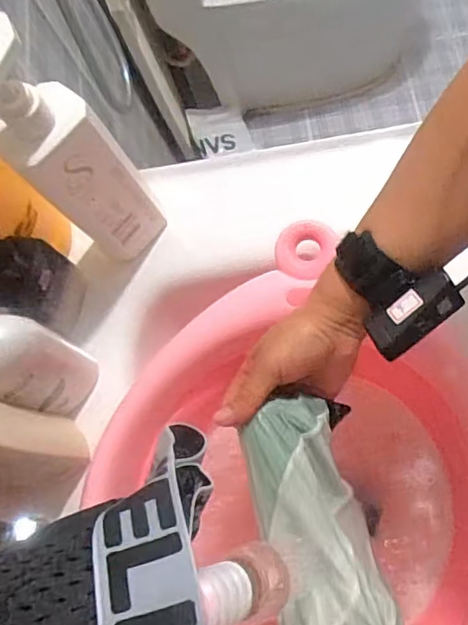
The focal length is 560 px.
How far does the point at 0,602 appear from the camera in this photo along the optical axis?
8.22 inches

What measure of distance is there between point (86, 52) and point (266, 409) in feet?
2.73

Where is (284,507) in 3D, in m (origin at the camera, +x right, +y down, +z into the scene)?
(0.042, 0.138, 0.392)

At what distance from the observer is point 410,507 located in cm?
53.0

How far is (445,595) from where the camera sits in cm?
45.2

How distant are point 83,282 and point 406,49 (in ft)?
4.22

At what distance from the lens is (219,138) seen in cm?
149.1

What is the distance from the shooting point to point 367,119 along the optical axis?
1.50 meters

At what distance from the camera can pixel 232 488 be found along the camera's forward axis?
1.903 feet

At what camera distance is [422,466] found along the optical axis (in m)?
0.54

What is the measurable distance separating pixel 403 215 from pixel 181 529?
260 mm

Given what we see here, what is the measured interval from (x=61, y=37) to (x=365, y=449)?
2.558 feet

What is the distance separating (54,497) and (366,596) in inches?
11.27

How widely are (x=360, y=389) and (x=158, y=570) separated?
37.2 cm

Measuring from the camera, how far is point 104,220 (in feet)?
1.74

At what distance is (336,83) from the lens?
152.1 cm

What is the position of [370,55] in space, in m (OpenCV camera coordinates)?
(0.388, -0.690, 1.466)

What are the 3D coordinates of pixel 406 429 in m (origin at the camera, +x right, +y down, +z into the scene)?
(0.183, 0.121, 0.546)
